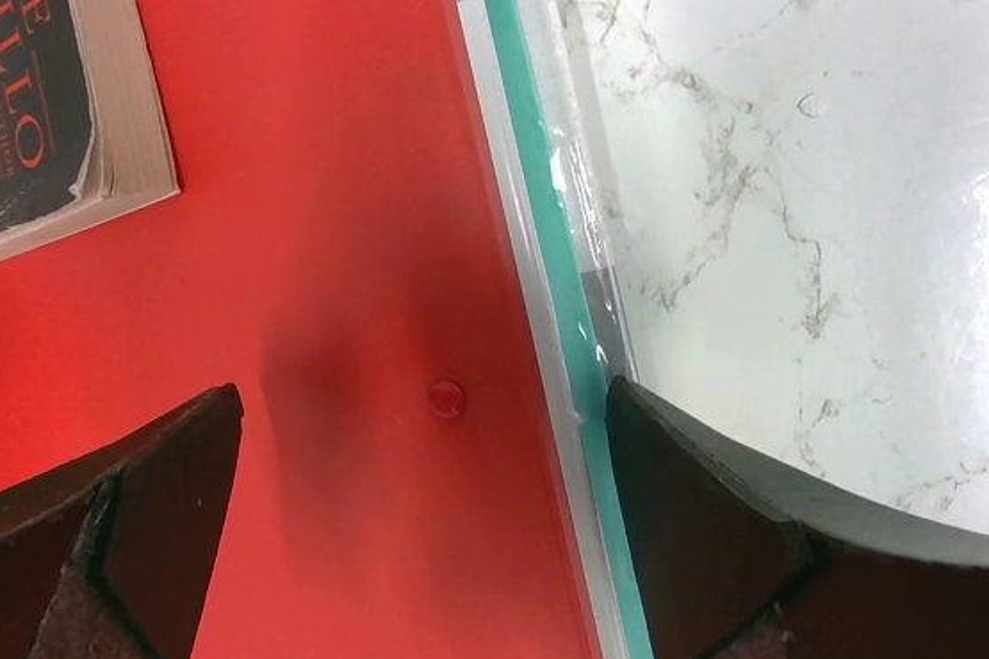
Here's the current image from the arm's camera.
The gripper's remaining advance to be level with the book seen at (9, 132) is 59mm.
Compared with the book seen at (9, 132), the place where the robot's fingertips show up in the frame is lower.
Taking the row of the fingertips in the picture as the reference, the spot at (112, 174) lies above it.
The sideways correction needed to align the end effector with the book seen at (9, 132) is 99mm left.
